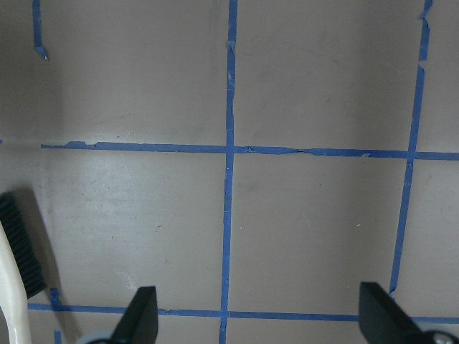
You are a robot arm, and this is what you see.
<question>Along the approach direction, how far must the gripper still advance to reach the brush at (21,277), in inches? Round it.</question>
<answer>11 inches</answer>
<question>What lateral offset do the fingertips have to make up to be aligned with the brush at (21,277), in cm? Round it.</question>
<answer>30 centimetres left</answer>
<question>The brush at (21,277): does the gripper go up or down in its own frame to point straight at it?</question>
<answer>down</answer>
